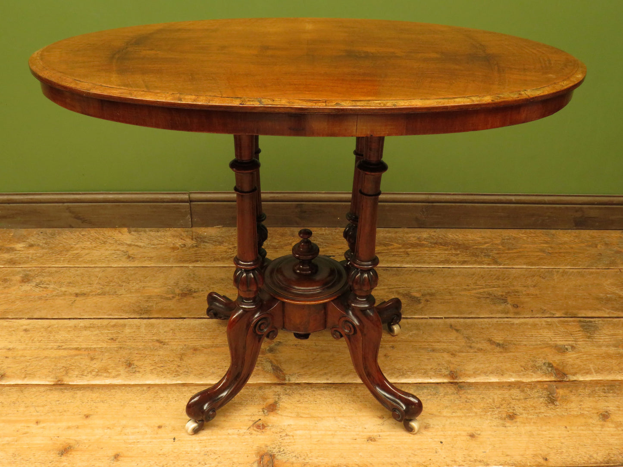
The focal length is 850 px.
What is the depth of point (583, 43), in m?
2.323
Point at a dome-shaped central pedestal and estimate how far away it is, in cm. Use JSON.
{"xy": [305, 275], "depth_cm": 181.4}
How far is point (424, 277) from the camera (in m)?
2.272
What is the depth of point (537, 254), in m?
2.413
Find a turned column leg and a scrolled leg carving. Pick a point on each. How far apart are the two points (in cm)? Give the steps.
Turned column leg: at (248, 297), depth ≈ 170.6 cm
Scrolled leg carving: at (367, 359), depth ≈ 174.2 cm
Gap across the image ≈ 27.4 cm
Depth gap = 174.2 - 170.6 = 3.6 cm
Distance = √(gap across the image² + depth gap²) = √(27.4² + 3.6²) = 27.6 cm
